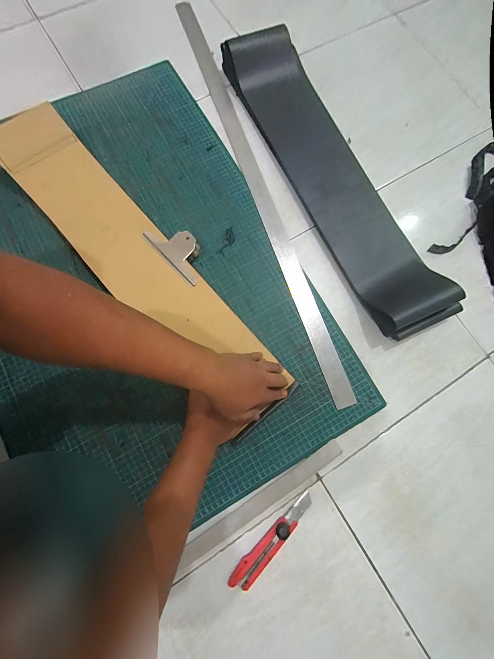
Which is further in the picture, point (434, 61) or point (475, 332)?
point (434, 61)

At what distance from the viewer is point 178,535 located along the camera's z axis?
0.972ft

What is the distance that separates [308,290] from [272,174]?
280mm

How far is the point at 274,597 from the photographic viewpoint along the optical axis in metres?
0.397

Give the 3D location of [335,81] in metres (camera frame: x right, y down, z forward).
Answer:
(0.212, -0.592, 0.604)

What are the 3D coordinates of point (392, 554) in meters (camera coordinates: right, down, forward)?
(0.235, 0.362, 0.407)

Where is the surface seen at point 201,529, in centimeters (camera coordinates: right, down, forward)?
(-7.4, 32.4, 41.0)

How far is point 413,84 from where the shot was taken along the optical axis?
0.604 m

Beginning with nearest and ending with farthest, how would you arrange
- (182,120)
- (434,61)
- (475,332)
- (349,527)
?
1. (349,527)
2. (475,332)
3. (182,120)
4. (434,61)

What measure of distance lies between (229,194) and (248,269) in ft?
0.590

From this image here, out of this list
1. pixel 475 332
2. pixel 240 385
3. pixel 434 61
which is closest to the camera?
pixel 240 385

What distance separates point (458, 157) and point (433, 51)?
0.309 meters

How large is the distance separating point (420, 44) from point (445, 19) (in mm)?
127

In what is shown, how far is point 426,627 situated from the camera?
0.392m

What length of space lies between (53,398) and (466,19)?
4.329 ft

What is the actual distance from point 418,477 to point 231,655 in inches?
15.64

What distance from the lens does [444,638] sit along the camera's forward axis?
15.37 inches

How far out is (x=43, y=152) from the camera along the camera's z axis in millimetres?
480

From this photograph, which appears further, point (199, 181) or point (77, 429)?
point (199, 181)

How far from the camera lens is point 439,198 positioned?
0.549 metres

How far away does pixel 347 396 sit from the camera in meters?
0.456

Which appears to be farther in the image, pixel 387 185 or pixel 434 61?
pixel 434 61

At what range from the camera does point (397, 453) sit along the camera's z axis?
442 mm
